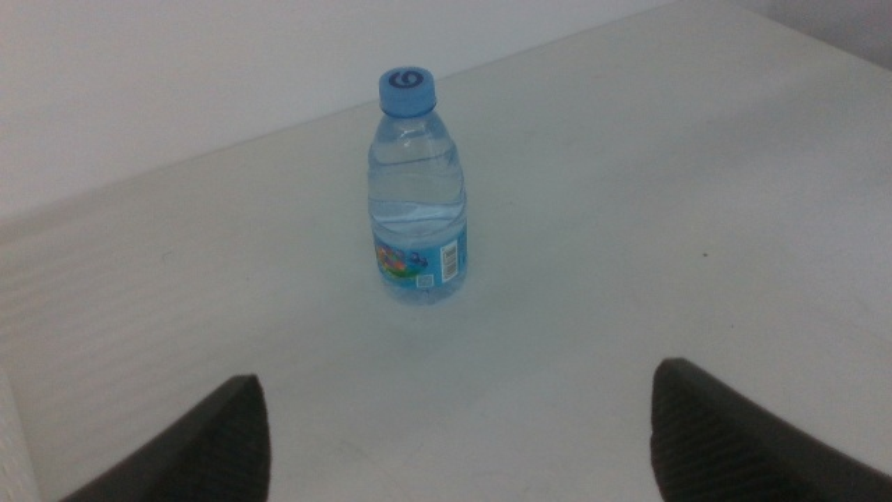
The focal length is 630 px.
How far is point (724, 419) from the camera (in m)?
0.093
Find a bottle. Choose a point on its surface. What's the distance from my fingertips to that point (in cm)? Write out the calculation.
Where the fingertips would meet: at (466, 415), depth ≈ 11.9 cm
Bottle: at (418, 188), depth ≈ 38.6 cm
Ahead = object depth - fingertip depth = 38.6 - 11.9 = 26.7 cm
Right of the fingertips ≈ -2.0 cm
Down from the fingertips ≈ -6.9 cm
Straight-line distance = √(ahead² + right² + down²) = √(26.7² + (-2.0)² + (-6.9)²) = 27.6 cm
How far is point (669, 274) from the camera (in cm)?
46.8
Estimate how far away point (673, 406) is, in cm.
10.9
